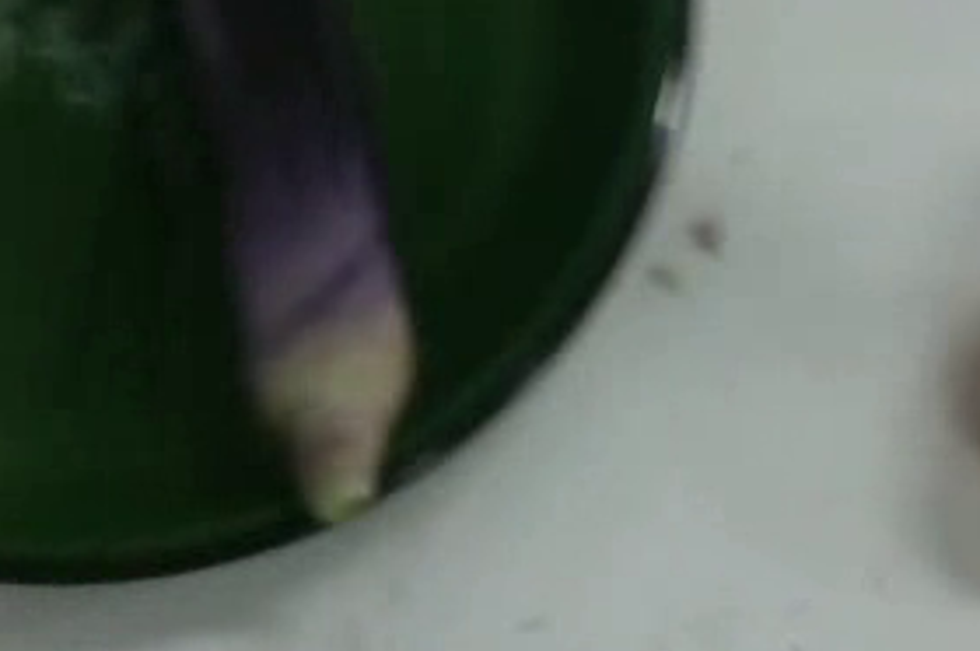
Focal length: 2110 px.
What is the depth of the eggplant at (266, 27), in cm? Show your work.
Physical size ≈ 3.0 cm
Edge pixels: (187, 52), (344, 4)
Size in pixels = sqrt((344 - 187)^2 + (52 - 4)^2) = 164 px
Distance from the camera = focal length * physical size / size in pixels = 2110 * 3.0 / 164 = 38.6 cm
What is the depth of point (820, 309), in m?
0.398
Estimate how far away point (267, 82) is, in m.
0.375
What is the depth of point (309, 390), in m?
0.359
